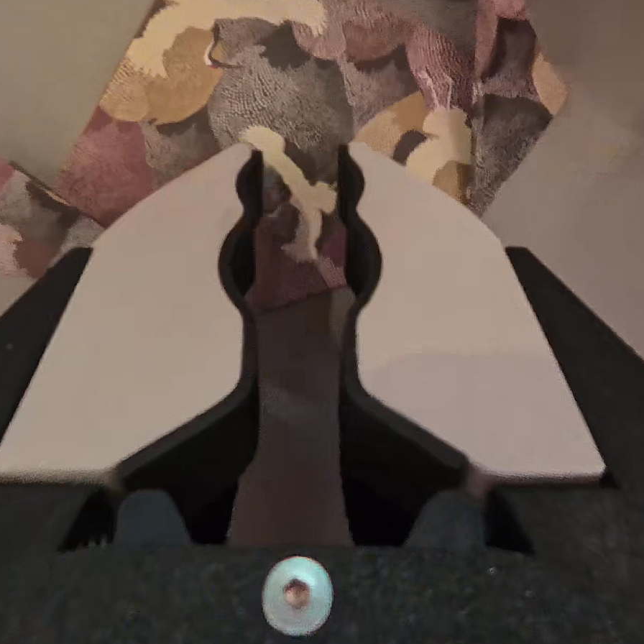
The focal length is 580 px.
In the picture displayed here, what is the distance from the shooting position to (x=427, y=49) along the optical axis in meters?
0.147

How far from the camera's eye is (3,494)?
2.57 inches

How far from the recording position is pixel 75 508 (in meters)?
0.064

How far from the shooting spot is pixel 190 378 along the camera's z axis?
0.075 metres

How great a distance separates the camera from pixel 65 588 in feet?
0.182

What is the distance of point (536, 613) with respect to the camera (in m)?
0.055

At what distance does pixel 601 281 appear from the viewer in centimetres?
15.8

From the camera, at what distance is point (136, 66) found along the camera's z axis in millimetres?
145

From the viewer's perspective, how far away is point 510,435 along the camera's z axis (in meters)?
0.071
